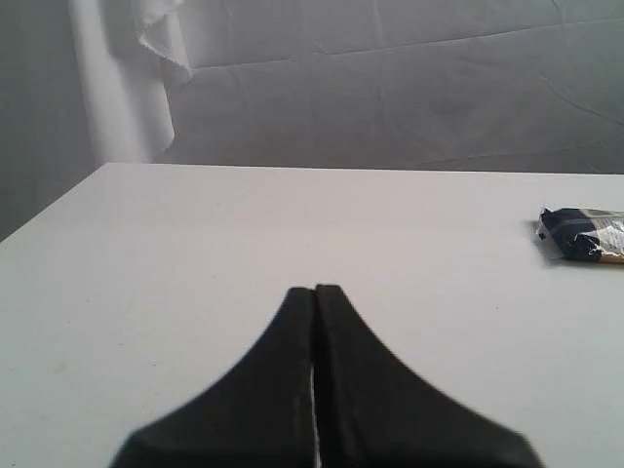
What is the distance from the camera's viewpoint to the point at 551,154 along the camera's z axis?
94.7 centimetres

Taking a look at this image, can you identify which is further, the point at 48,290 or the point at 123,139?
the point at 123,139

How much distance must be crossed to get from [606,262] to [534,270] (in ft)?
0.22

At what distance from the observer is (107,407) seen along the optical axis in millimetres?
337

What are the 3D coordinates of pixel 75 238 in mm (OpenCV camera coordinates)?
(-259, 29, 534)

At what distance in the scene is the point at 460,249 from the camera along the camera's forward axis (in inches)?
19.19

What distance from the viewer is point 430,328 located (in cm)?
38.9

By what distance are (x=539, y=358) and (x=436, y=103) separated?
0.64 metres

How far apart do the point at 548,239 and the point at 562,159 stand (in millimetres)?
537

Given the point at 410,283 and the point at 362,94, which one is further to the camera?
the point at 362,94

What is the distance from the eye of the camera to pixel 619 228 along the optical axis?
1.519 ft

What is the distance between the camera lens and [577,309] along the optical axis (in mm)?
404

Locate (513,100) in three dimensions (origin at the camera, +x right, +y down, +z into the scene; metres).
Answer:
(0.381, -0.209, 0.906)

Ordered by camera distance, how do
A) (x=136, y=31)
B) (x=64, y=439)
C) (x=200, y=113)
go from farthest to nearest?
(x=200, y=113), (x=136, y=31), (x=64, y=439)

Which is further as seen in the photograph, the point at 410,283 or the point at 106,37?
the point at 106,37

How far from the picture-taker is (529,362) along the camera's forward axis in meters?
0.35

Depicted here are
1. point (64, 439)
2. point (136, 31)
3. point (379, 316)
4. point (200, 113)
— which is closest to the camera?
point (64, 439)

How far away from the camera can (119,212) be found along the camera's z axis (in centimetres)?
58.6

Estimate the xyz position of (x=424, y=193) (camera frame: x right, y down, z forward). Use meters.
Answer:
(0.143, -0.024, 0.601)

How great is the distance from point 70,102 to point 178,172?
36.7cm

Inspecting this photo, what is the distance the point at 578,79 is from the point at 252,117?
0.61m

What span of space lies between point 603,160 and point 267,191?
27.90 inches

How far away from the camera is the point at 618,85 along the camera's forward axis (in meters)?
0.88
